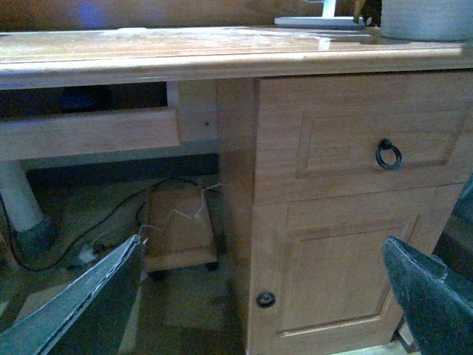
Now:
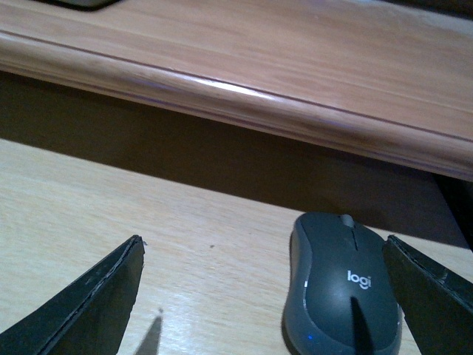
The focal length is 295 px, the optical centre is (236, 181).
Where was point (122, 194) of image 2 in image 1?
out of view
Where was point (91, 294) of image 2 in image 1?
on the gripper
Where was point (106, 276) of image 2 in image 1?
on the gripper
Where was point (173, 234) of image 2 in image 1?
out of view
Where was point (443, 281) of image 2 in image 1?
on the gripper
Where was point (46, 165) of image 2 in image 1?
out of view
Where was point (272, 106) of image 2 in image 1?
out of view
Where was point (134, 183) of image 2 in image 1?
out of view
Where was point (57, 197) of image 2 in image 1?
out of view
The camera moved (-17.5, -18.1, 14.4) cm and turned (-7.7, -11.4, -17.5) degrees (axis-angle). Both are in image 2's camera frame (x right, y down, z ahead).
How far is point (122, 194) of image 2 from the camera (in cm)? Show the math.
In image 1: out of view, so can't triangulate
Depth ≈ 20.5 cm
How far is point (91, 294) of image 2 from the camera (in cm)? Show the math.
In image 1: it moves with the camera, so can't triangulate
Depth ≈ 7.2 cm
